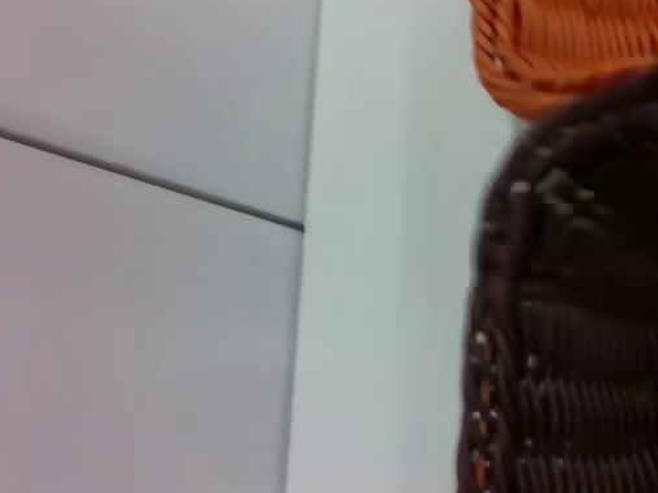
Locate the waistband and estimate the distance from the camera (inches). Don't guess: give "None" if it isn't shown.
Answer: None
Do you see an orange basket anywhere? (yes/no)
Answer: Yes.
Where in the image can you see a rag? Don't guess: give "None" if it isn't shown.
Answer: None
